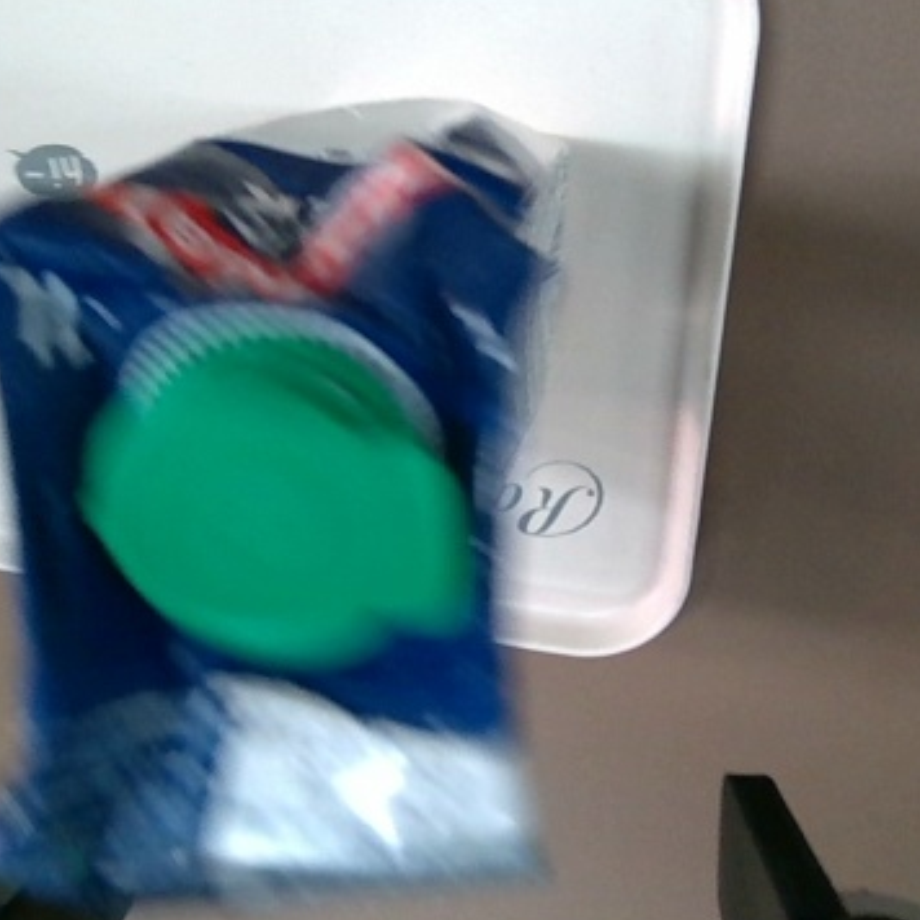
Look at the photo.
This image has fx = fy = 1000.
Operator: Quick check: the green cap wider than 10 cm? (Y/N)
Robot: N
Operator: Please tell me the depth of the green cap as seen from the camera. Answer in centimeters.
Robot: approx. 11.3 cm
